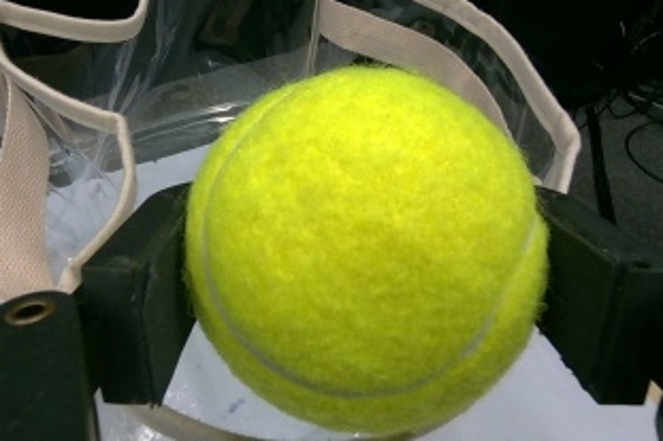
<question>How wide do my fingers need to spread to hold the tennis ball?</question>
<answer>62 mm.</answer>
